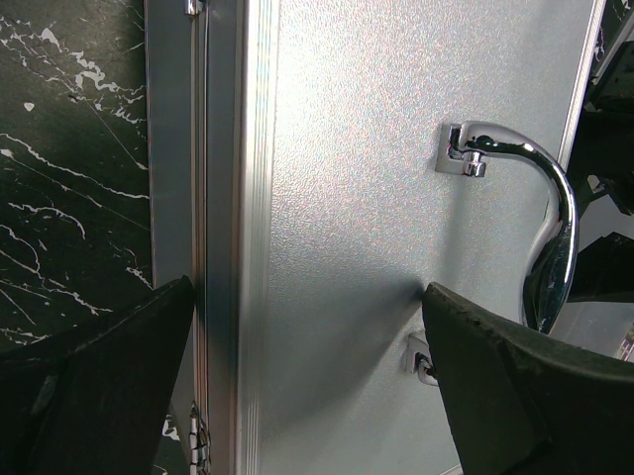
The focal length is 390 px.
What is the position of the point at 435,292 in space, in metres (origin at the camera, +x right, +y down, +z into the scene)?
(0.043, 0.018, 0.133)

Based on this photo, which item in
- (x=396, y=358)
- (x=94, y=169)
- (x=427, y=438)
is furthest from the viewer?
(x=94, y=169)

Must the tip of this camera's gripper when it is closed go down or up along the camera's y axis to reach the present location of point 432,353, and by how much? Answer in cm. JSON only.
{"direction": "down", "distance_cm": 2.1}

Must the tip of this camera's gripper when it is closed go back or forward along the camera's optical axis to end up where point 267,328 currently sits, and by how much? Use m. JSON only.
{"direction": "back", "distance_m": 0.034}

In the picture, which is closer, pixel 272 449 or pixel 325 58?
pixel 325 58

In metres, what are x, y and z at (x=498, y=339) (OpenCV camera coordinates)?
(0.044, 0.023, 0.089)

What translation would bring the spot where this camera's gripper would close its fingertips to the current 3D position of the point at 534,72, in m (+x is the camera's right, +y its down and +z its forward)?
(0.090, -0.085, 0.002)

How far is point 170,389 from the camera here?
0.418ft

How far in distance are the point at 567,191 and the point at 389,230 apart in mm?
73

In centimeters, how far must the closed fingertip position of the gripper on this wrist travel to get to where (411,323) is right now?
4.3

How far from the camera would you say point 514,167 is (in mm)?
159

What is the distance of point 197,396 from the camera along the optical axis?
0.473 feet

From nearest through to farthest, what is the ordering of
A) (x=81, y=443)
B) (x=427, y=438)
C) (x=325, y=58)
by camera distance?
(x=81, y=443) → (x=325, y=58) → (x=427, y=438)

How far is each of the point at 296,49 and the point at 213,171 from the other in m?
0.041

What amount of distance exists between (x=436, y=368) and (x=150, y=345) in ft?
0.301

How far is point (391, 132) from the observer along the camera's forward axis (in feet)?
0.394

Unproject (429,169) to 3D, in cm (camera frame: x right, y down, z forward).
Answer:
(4.1, -2.4, 13.4)

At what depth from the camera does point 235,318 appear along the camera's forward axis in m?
0.111

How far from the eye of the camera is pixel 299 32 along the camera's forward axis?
0.095 metres

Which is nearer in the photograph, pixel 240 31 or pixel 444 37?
pixel 240 31

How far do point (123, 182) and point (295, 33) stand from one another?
0.174 metres

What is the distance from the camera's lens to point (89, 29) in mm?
203

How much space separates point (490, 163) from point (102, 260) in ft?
0.719

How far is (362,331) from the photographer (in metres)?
0.137

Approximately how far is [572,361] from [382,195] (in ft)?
0.227

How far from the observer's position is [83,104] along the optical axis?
21.1 cm
